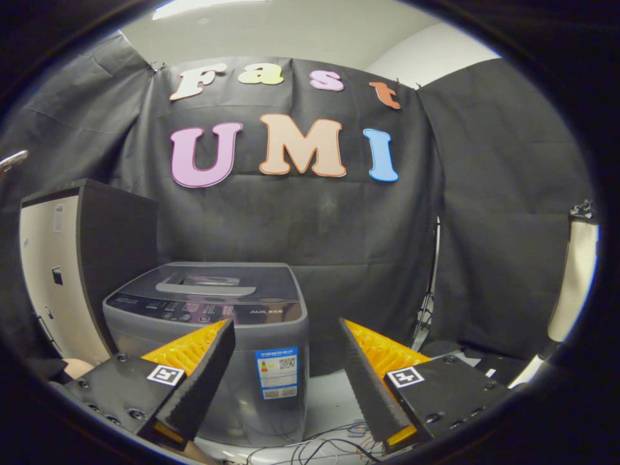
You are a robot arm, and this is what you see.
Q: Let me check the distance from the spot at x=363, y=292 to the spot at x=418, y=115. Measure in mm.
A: Best guess: 1092 mm.
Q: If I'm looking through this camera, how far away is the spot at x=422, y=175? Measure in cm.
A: Roughly 88.4 cm.
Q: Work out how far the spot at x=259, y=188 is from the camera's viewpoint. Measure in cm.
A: I'd estimate 75.5 cm.
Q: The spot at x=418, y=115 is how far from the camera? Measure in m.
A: Looks like 0.879 m.
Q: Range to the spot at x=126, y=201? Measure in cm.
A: I'd say 34.3 cm.
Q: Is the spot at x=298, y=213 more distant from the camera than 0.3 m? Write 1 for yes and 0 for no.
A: 1
